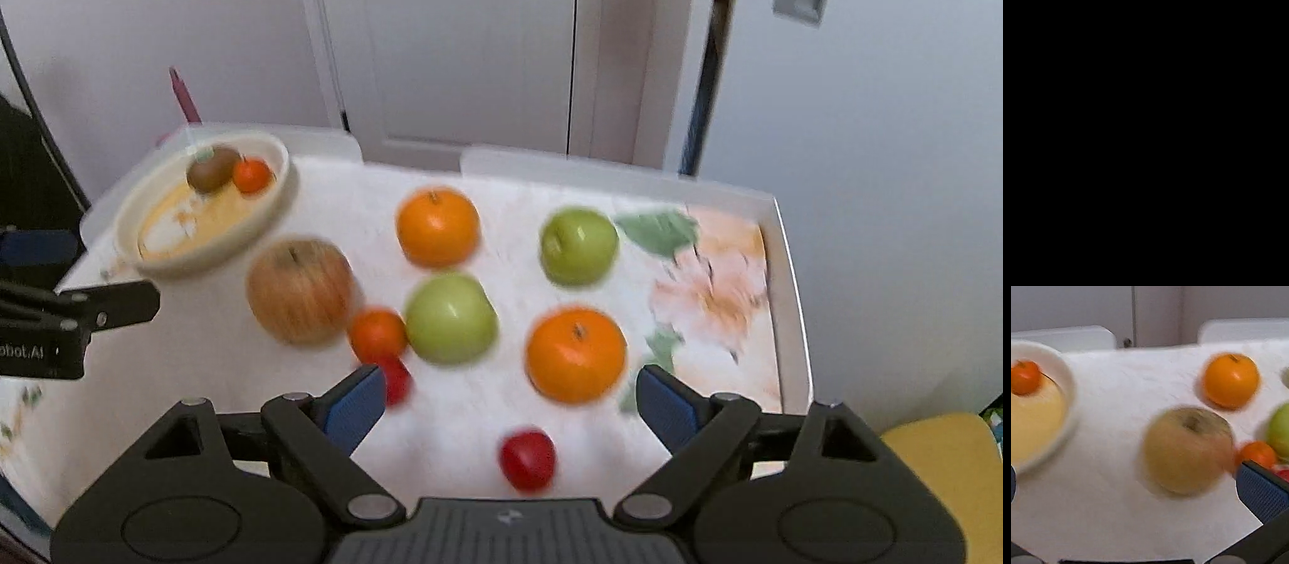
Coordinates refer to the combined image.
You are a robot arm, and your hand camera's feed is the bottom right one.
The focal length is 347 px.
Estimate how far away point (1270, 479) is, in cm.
11.0
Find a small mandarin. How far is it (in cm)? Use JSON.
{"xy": [1025, 377], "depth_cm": 34.4}
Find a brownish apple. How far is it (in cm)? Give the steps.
Position in the image: (1185, 448)
Opposite edges: (1140, 449), (1235, 453)
Span in the image = sqrt((1235 - 1140)^2 + (453 - 449)^2) = 95 px
Physical span: about 7.1 cm
Distance = focal length * physical span / span in the image = 347 * 7.1 / 95 = 25.9 cm
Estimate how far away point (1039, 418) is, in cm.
33.2
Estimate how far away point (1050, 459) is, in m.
0.300
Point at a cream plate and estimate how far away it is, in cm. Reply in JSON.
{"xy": [1057, 362], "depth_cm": 36.3}
